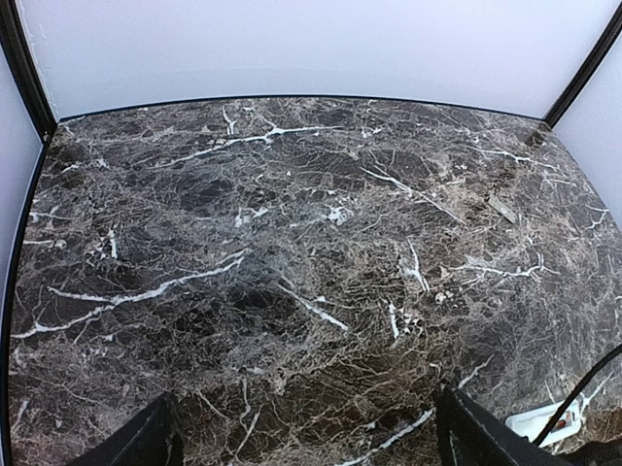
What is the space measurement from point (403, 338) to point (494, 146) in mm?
452

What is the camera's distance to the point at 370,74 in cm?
54.5

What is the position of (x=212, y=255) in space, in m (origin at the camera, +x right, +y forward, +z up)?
(-0.097, 0.348, -0.023)

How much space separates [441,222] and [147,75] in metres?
0.49

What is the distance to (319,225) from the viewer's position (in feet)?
1.28

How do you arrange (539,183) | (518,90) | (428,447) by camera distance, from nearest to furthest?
(428,447), (539,183), (518,90)

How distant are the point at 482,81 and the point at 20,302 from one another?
87.6 centimetres

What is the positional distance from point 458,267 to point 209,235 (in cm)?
30.6

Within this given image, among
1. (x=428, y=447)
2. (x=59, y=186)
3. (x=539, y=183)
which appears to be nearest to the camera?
(x=428, y=447)

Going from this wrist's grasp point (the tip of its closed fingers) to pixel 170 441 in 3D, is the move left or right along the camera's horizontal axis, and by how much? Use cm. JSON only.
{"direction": "left", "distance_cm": 4.3}

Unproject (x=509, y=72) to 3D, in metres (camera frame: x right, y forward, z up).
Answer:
(0.462, 0.585, 0.362)

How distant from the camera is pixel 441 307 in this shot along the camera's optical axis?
14.10 inches

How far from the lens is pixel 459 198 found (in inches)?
18.14

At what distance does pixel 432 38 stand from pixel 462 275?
0.42 m

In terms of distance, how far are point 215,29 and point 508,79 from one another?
62.9 cm

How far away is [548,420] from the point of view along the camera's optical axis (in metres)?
0.27

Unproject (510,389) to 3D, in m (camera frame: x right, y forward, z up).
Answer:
(0.245, 0.311, -0.184)

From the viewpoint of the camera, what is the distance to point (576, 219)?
1.654 feet

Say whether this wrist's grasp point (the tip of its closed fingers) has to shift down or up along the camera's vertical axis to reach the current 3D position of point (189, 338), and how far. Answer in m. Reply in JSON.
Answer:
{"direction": "down", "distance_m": 0.046}

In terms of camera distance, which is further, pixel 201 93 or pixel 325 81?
pixel 325 81

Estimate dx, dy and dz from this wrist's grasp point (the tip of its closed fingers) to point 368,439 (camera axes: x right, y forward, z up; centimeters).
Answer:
(6.0, 17.7, -14.0)

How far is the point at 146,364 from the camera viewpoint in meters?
0.27

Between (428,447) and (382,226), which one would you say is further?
(382,226)

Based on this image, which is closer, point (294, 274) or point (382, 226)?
point (294, 274)

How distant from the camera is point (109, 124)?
431mm

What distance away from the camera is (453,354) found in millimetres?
328

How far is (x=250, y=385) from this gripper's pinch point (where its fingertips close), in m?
0.21
